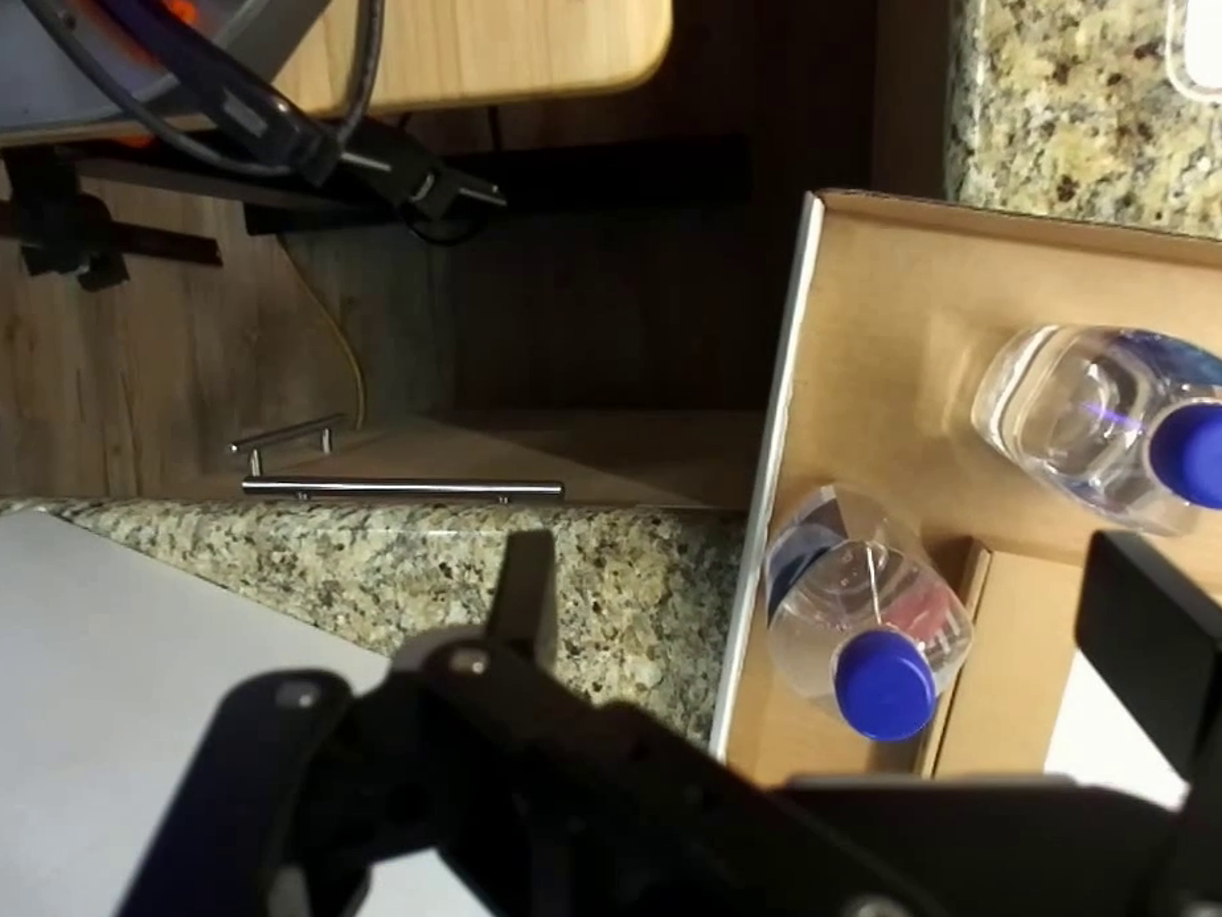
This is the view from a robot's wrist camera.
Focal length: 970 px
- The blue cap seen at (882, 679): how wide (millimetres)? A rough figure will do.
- 30 mm.
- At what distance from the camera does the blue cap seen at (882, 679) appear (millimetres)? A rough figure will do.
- 299 mm.
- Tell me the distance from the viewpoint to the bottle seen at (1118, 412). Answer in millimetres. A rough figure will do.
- 320 mm.
